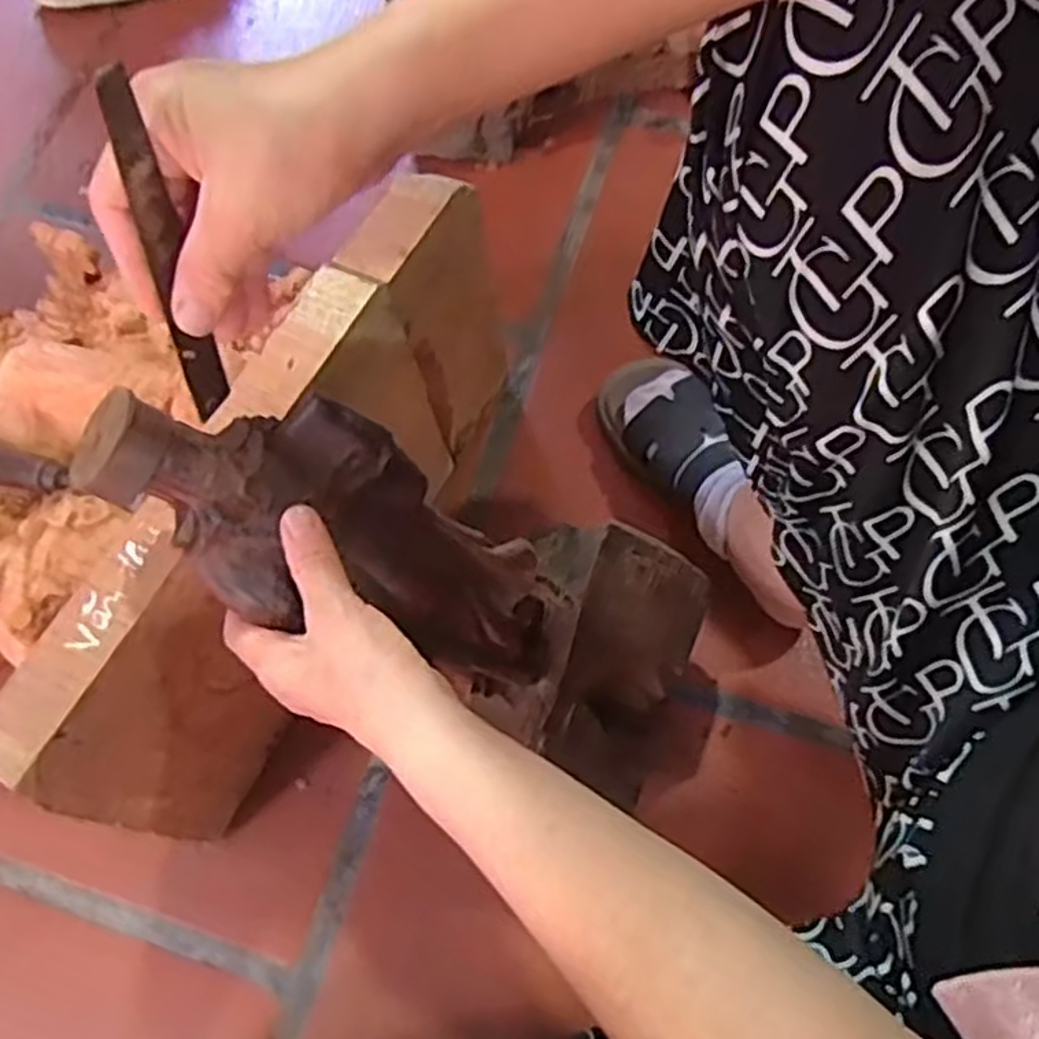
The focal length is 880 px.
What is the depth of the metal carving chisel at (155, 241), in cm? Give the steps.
Edges: (107, 66), (219, 408)
True size: about 13.3 cm
Apparent size = sqrt((219 - 107)^2 + (408 - 66)^2) = 360 px
Distance from the camera = focal length * true size / apparent size = 880 * 13.3 / 360 = 32.5 cm
